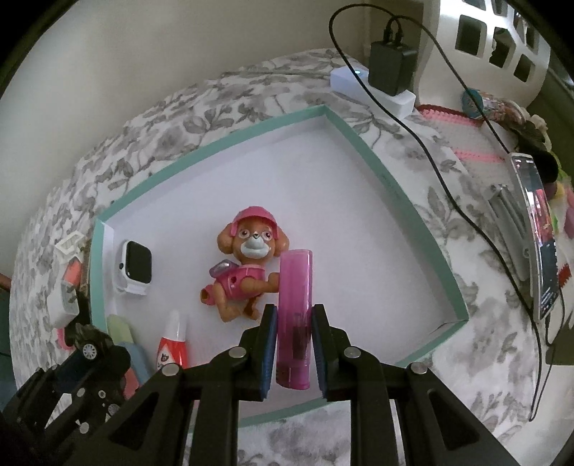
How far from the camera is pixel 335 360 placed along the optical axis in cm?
7.6

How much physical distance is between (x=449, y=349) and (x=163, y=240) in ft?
0.880

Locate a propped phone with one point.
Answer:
(538,233)

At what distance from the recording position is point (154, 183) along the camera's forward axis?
19.3 cm

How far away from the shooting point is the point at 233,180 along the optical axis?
20.0cm

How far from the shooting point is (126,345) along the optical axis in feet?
0.459

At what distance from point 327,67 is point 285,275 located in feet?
1.224

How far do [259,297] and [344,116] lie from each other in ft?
0.727

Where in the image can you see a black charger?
(391, 68)

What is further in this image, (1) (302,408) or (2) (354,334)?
(2) (354,334)

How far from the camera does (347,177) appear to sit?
0.184 m

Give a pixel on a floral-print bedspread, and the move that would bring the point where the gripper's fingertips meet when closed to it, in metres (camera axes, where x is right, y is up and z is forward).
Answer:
(251,82), offset (-0.066, 0.315, 0.150)

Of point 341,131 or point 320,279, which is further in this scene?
point 341,131

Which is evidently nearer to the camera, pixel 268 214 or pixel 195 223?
pixel 268 214

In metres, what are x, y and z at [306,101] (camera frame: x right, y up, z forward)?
(0.020, 0.198, 0.239)

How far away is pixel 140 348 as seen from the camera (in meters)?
0.150

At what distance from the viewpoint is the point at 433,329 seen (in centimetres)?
13.2

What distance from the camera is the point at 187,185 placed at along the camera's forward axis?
0.681ft

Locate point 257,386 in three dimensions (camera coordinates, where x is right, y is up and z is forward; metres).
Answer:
(-0.012, -0.046, 0.066)

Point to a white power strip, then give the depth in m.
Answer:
(373, 88), 0.201 m

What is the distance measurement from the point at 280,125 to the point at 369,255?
0.153 meters
